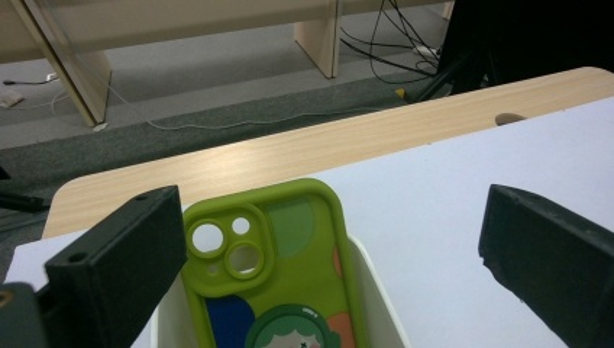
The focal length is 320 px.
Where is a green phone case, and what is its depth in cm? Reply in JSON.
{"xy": [280, 267], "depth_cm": 14.5}
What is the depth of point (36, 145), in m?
1.375
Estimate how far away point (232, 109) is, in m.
1.550
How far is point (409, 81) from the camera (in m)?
1.713
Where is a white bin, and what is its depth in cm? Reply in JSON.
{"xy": [372, 297], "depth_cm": 14.4}
